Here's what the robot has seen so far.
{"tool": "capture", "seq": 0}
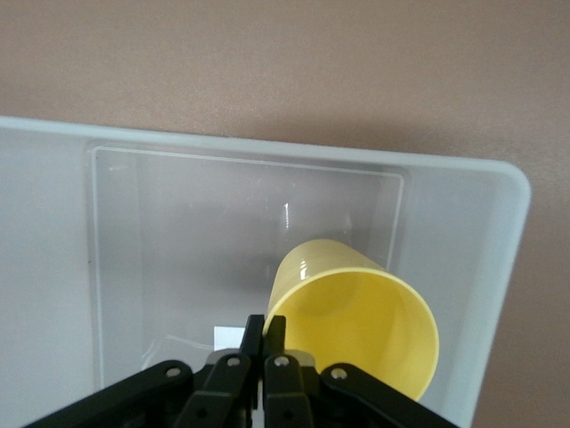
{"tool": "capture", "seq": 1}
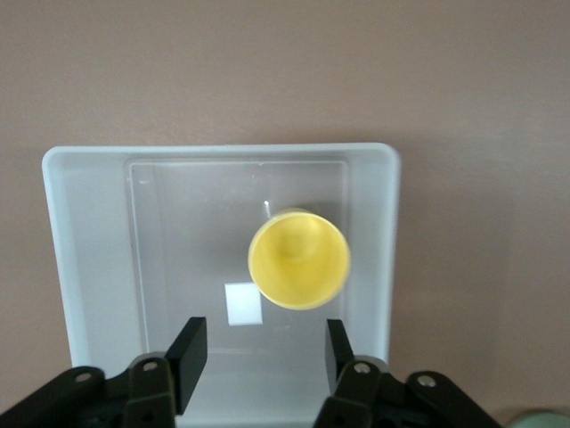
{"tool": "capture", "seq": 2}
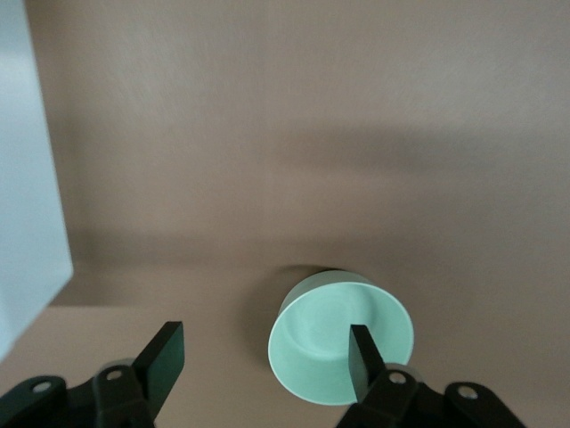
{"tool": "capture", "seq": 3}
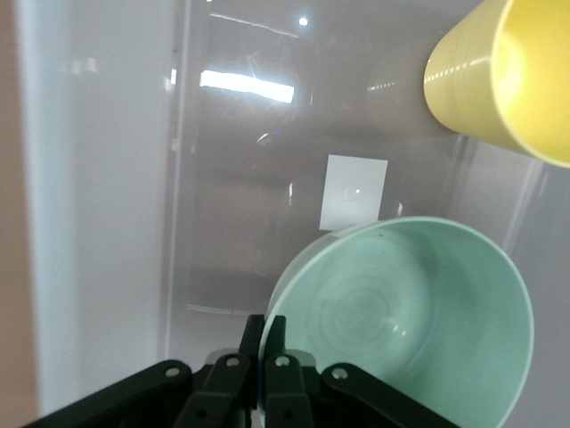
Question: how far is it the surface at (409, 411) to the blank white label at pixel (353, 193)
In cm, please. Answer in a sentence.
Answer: Measured point to point, the surface at (409, 411) and the blank white label at pixel (353, 193) are 13.4 centimetres apart.

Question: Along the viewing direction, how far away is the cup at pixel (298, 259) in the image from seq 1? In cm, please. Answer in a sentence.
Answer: The camera's distance to the cup at pixel (298, 259) in the image from seq 1 comes out to 34.8 centimetres.

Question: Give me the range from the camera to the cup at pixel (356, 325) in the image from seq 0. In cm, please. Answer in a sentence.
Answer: The z-distance from the camera to the cup at pixel (356, 325) in the image from seq 0 is 21.0 centimetres.

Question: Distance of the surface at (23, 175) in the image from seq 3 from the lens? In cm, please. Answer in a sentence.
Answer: The distance between the lens and the surface at (23, 175) in the image from seq 3 is 20.0 centimetres.

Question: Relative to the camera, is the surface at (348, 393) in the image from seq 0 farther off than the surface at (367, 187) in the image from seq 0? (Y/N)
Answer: N

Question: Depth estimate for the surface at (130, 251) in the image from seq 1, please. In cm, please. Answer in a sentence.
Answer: The camera is separated from the surface at (130, 251) in the image from seq 1 by 34.7 centimetres.

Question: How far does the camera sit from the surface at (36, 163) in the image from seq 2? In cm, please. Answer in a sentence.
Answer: Relative to the camera, the surface at (36, 163) in the image from seq 2 sits at a depth of 25.4 centimetres.

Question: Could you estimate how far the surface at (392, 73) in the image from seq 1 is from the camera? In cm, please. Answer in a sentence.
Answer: The surface at (392, 73) in the image from seq 1 is at a depth of 32.1 centimetres.

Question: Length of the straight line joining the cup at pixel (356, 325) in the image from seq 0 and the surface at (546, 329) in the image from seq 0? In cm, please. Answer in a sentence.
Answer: Between the cup at pixel (356, 325) in the image from seq 0 and the surface at (546, 329) in the image from seq 0, the distance is 15.8 centimetres.

